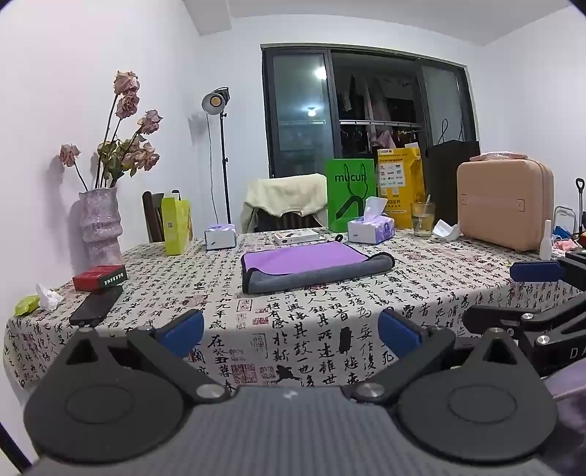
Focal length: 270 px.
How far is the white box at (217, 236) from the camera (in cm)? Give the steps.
True size: about 10.0 cm
Endpoints: (205, 238), (236, 235)
Size in pixels = sqrt((236 - 205)^2 + (238 - 235)^2) = 31 px
Depth = focal length * true size / size in pixels = 270 * 10.0 / 31 = 87.1 cm
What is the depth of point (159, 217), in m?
1.21
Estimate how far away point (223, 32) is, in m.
2.00
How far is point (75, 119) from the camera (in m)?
0.58
